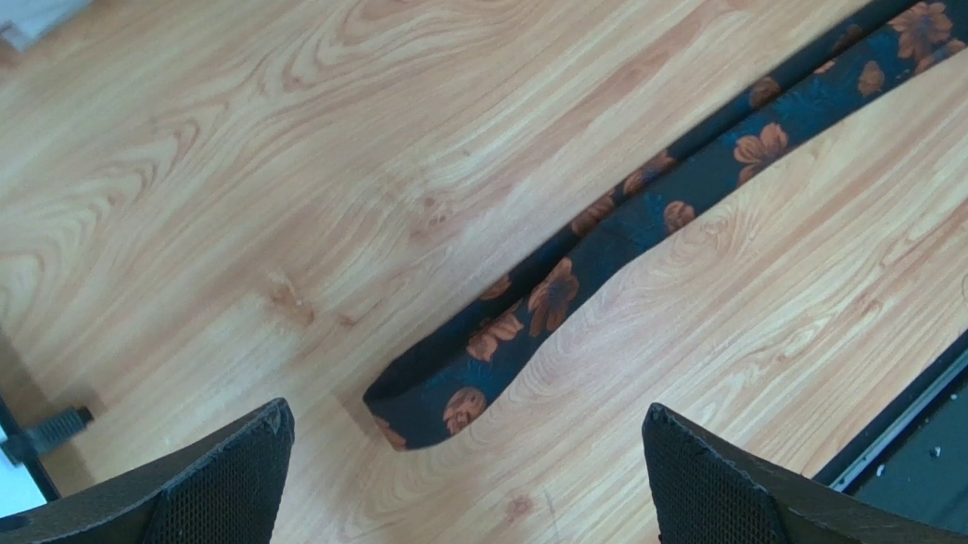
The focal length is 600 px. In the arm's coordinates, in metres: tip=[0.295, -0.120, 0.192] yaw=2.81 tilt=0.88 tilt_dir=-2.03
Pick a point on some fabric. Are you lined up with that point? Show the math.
Fabric: at (446, 378)
Where the gripper would land if lowered vertically: (415, 374)
Error right in the picture ≈ 0.015 m
Error up in the picture ≈ 0.000 m
Picture right, in the arm's axes = (cos(yaw), sin(yaw)) = (cos(2.81), sin(2.81)) = (-0.946, 0.326)
Picture up, in the arm's axes = (-sin(yaw), cos(yaw)) = (-0.326, -0.946)
Move = error right × picture right + error up × picture up = 0.015 × (-0.946, 0.326) + 0.000 × (-0.326, -0.946) = (-0.014, 0.005) m
Target = tip + move = (0.295, -0.120) + (-0.014, 0.005) = (0.281, -0.115) m
Distance to move = √((-0.014)² + 0.005²) = 0.015 m
Lined up (within 0.02 m)? 0.015 < 0.02, so yes
